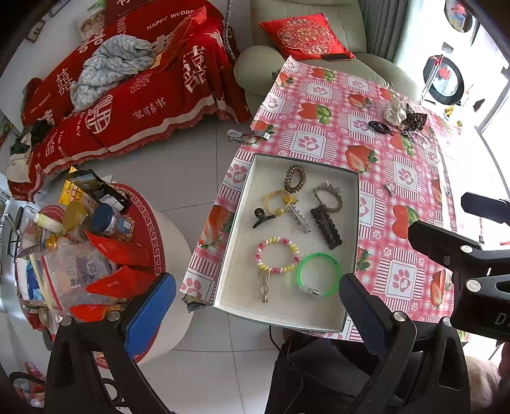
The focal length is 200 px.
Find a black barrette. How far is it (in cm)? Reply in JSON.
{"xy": [319, 213], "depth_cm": 34.2}
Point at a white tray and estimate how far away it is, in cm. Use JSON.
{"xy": [293, 308], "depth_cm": 29.6}
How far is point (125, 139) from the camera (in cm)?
100.7
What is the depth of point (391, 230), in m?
0.329
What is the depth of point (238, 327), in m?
0.775
